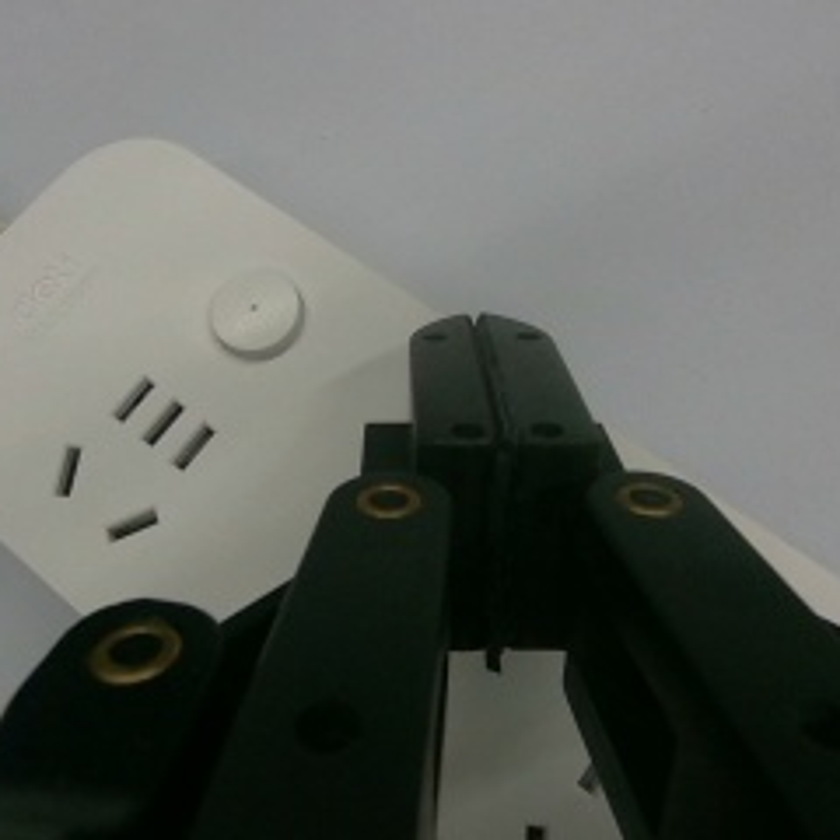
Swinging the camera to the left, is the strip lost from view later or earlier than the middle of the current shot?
later
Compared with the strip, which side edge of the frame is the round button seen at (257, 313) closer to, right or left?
right
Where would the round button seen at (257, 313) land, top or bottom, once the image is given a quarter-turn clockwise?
top
